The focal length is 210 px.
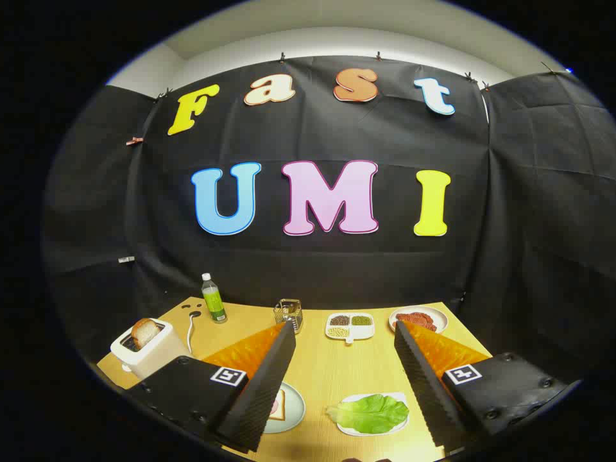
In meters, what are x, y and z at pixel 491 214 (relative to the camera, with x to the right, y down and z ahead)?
(0.791, -0.096, 0.664)

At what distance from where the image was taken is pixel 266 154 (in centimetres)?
78.7

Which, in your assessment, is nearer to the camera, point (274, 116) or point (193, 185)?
point (274, 116)

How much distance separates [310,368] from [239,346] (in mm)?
451

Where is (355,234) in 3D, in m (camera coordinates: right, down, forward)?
(0.179, 0.015, 0.780)

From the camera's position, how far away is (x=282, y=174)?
788 millimetres

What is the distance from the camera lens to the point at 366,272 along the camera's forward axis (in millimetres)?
788

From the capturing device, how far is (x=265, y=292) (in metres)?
0.85

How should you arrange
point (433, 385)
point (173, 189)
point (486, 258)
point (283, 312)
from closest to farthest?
point (433, 385) < point (283, 312) < point (486, 258) < point (173, 189)

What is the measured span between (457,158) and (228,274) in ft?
3.79

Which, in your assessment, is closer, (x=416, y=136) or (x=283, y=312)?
(x=283, y=312)

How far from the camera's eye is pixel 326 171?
2.508ft

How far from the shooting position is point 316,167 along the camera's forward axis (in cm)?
76.6

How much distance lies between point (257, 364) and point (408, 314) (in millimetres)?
674

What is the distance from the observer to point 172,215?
0.87 m

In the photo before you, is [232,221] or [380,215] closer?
[380,215]

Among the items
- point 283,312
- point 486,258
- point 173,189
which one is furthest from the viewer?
point 173,189

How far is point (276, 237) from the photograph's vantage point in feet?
2.68

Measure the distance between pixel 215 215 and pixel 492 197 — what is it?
1222 millimetres

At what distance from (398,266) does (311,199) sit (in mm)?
457

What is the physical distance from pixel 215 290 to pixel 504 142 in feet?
4.69

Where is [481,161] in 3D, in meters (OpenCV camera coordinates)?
(0.770, -0.391, 0.672)

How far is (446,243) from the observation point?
73.9 centimetres
